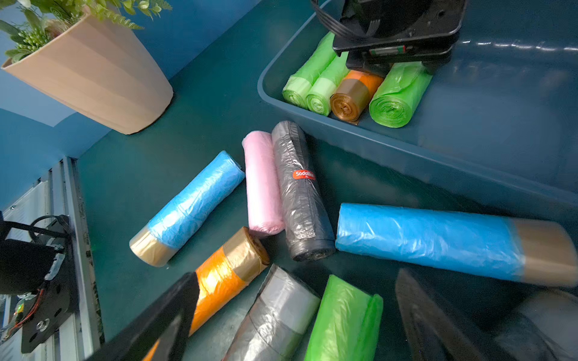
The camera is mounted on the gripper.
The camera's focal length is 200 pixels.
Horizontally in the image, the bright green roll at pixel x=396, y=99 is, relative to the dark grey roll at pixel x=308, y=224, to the right.
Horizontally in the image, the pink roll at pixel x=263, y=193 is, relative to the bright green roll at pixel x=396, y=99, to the left.
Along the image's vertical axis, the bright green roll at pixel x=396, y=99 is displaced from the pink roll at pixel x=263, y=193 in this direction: up.
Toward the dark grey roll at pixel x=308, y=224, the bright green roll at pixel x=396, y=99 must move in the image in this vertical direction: down.
